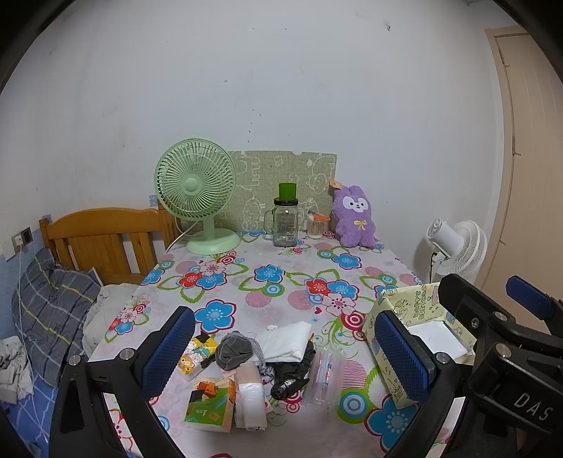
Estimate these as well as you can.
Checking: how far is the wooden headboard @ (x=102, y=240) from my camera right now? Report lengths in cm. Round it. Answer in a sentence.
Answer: I'd estimate 70 centimeters.
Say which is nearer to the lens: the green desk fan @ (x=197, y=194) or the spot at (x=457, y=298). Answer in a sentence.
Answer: The spot at (x=457, y=298) is nearer.
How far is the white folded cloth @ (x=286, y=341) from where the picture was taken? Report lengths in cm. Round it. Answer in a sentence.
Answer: The camera is 26 centimeters from the white folded cloth @ (x=286, y=341).
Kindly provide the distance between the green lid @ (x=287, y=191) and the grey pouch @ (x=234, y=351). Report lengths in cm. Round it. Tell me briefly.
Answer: Straight line: 46 centimeters.
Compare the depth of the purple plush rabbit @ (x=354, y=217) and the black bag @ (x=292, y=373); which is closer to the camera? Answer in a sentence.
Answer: The black bag is closer.
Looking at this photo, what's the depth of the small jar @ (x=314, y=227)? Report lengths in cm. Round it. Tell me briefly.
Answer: 71 centimeters or so.
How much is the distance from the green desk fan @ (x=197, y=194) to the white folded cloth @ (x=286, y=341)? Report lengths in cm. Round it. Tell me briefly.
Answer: ~40 centimeters
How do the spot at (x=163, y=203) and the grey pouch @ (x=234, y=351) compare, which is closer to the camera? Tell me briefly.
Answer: The grey pouch @ (x=234, y=351), I think.
